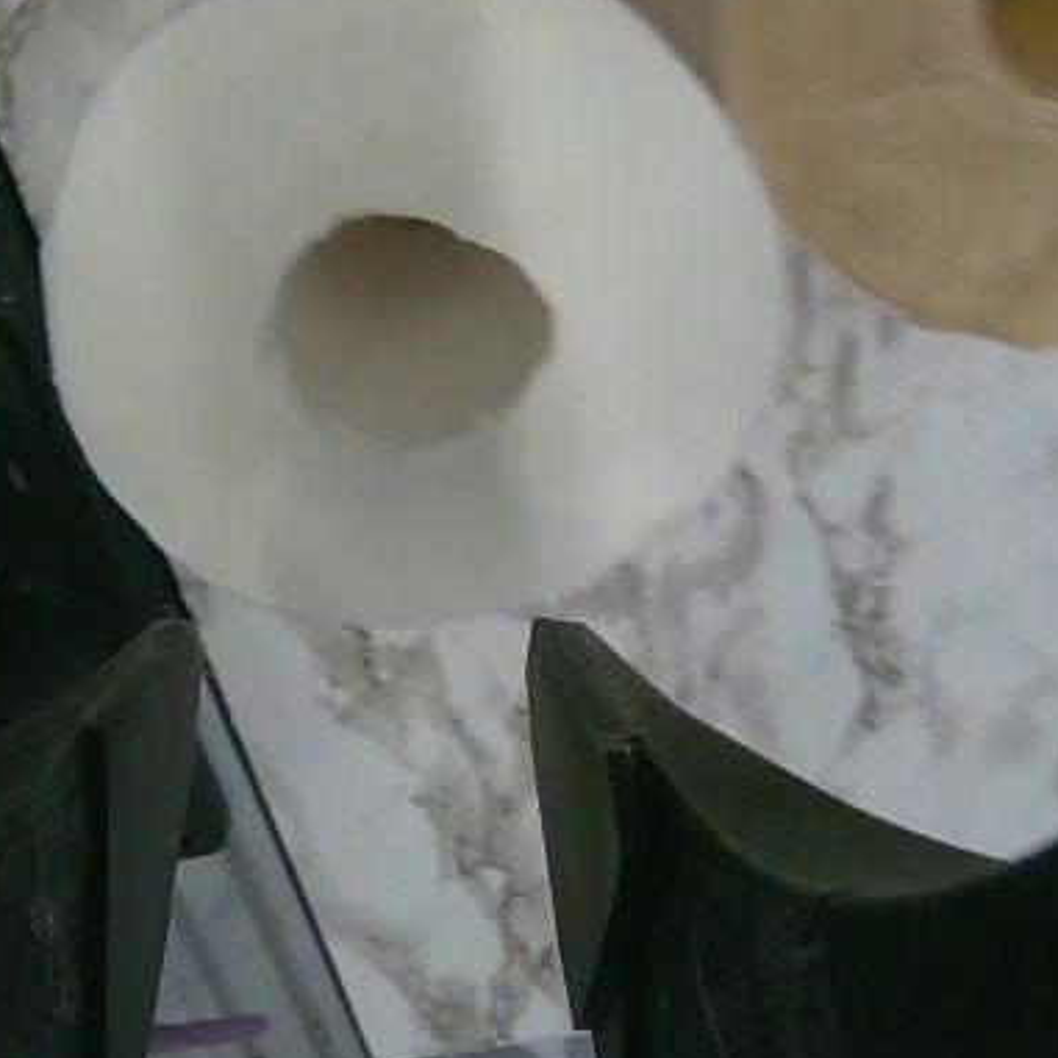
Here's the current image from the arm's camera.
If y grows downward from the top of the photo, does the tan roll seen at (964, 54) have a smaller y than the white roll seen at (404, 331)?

yes

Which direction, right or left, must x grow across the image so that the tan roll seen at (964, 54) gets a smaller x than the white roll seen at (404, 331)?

left

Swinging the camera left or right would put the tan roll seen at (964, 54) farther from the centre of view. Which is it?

left

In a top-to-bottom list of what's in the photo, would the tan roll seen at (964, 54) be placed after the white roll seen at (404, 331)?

no

